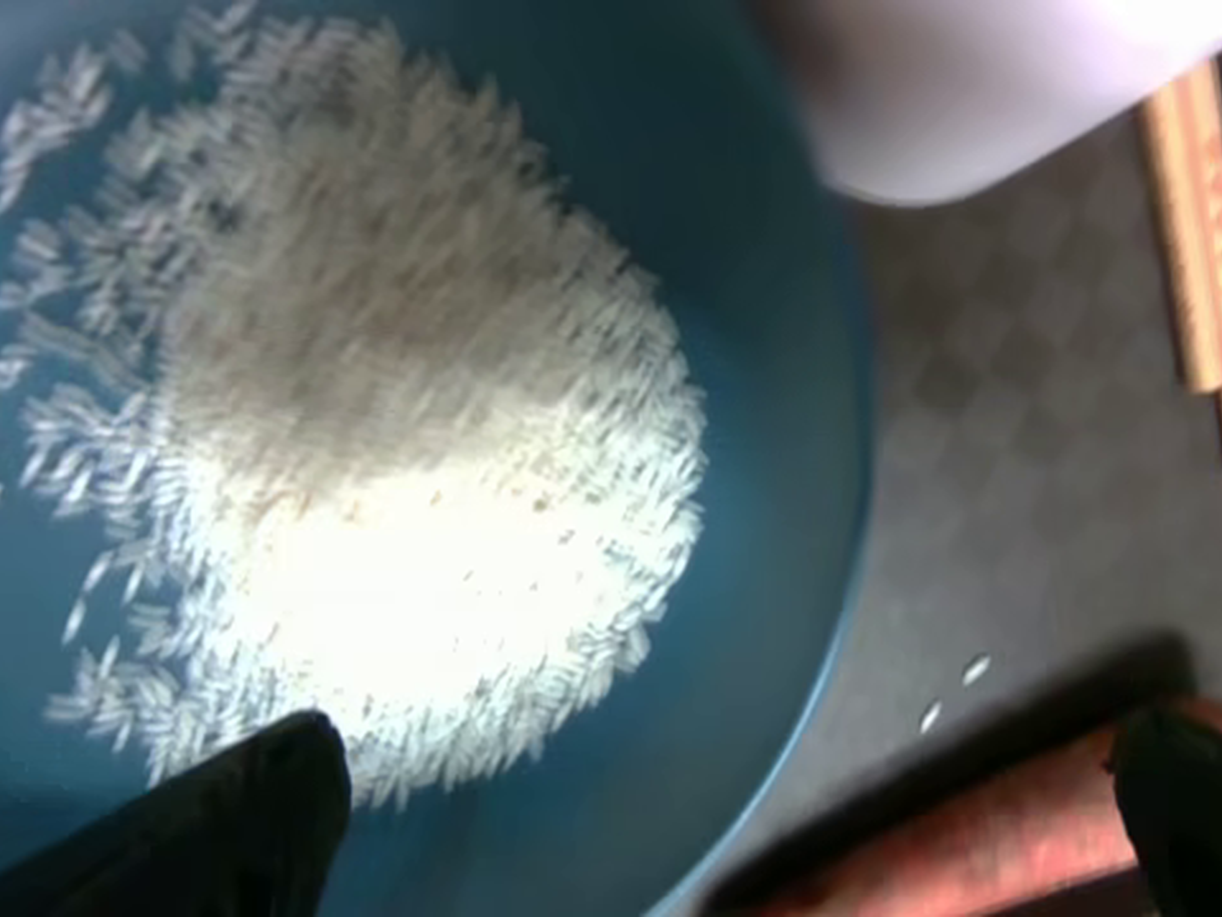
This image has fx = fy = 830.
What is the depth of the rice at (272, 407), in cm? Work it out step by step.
Actual size ≈ 13.2 cm
Endpoints: (29, 219), (618, 673)
Size in the image = √((618 - 29)² + (673 - 219)²) = 744 px
Distance from the camera = focal length · actual size / size in the image = 830 · 13.2 / 744 = 14.7 cm
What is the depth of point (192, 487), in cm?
15.1
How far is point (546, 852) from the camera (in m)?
0.15
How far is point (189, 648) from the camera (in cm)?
15.8
